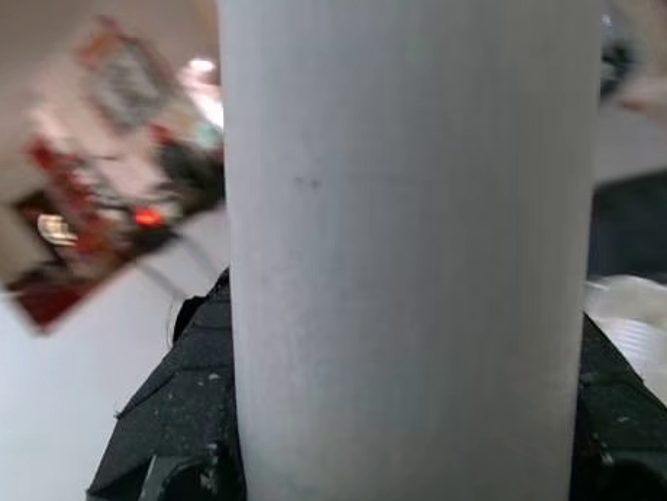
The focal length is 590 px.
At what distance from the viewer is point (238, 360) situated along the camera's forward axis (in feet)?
0.200

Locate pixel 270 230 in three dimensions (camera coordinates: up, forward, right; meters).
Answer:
(0.002, 0.056, -0.006)

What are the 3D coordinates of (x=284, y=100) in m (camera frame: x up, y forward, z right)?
(0.014, 0.054, -0.005)

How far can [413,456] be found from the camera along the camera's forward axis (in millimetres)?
55

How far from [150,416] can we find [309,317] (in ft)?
0.081

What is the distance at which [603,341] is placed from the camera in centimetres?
7.7

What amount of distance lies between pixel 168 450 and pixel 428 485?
1.02 inches

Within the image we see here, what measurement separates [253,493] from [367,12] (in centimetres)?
4.9

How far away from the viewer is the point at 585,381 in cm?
6.9

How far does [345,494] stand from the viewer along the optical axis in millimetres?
56

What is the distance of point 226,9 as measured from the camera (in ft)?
0.190

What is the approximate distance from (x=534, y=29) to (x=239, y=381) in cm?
4.5

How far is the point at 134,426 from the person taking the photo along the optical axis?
0.213 ft

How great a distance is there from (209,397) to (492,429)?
0.100 ft

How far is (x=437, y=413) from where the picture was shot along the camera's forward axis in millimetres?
54

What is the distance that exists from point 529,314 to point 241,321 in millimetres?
28

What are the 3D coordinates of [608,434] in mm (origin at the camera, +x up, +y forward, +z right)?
(-19, 63, 29)

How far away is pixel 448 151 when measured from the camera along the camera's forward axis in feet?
0.176
